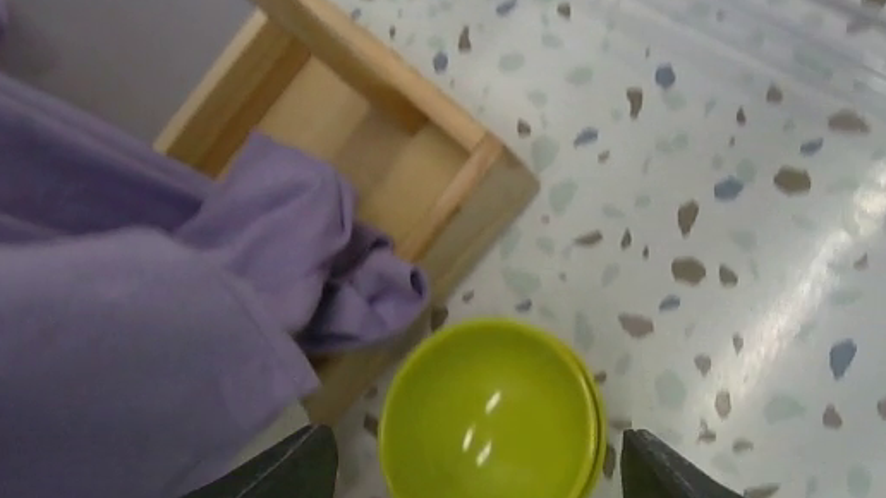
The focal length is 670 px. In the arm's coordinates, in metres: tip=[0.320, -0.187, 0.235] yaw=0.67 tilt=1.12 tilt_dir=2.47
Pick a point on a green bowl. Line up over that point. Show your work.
Green bowl: at (490, 435)
Spot straight below the gripper: (670, 467)
Offset right in the picture ≈ -0.095 m
Offset up in the picture ≈ 0.019 m
Picture right, in the arm's axes = (cos(yaw), sin(yaw)) = (cos(0.67), sin(0.67)) = (0.784, 0.621)
Picture up, in the arm's axes = (-sin(yaw), cos(yaw)) = (-0.621, 0.784)
Move = offset right × picture right + offset up × picture up = -0.095 × (0.784, 0.621) + 0.019 × (-0.621, 0.784) = (-0.086, -0.044) m
Goal = tip + move = (0.320, -0.187) + (-0.086, -0.044) = (0.234, -0.231) m
Distance to move = √((-0.086)² + (-0.044)²) = 0.097 m
Lined up before moving (within 0.02 m)? 0.097 ≥ 0.02, so no
